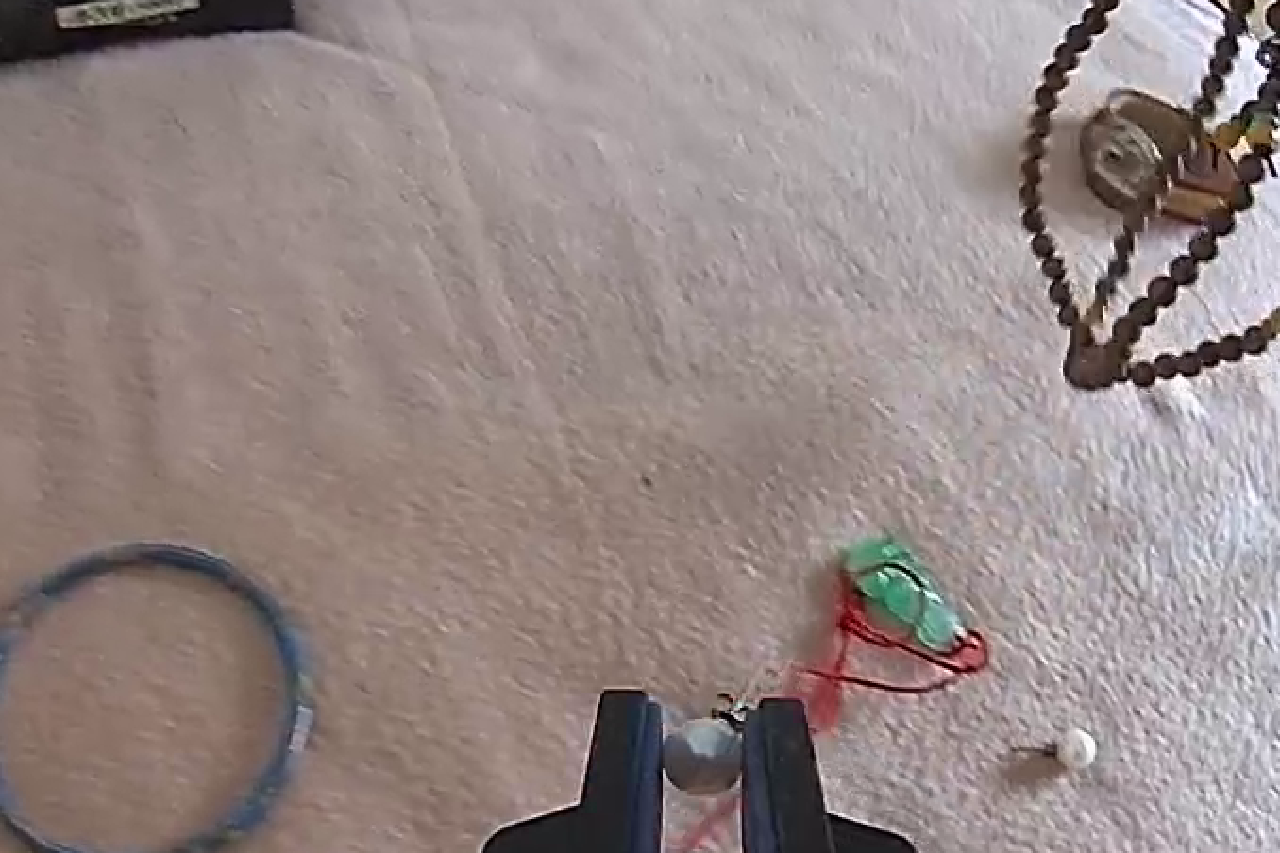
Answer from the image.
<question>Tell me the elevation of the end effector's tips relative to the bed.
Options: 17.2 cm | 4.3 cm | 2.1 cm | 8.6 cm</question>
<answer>8.6 cm</answer>
